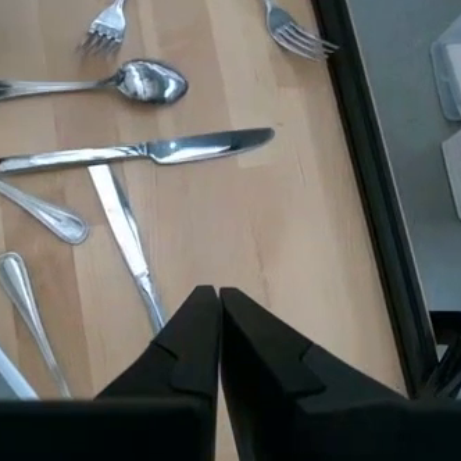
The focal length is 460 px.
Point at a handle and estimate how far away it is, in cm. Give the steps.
Location: (11, 271)
Opposite edges: (4, 254), (55, 382)
Size in pixels = √((55 − 4)² + (382 − 254)²) = 138 px
Actual size ≈ 9.8 cm
Distance from the camera = focal length × actual size / size in pixels = 460 × 9.8 / 138 = 32.7 cm
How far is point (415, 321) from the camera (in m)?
0.35
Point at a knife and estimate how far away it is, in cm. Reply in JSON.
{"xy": [196, 147], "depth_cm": 36.5}
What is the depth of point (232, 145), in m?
0.37
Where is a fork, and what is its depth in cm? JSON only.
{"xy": [292, 36], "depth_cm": 39.6}
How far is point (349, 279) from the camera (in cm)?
36.7
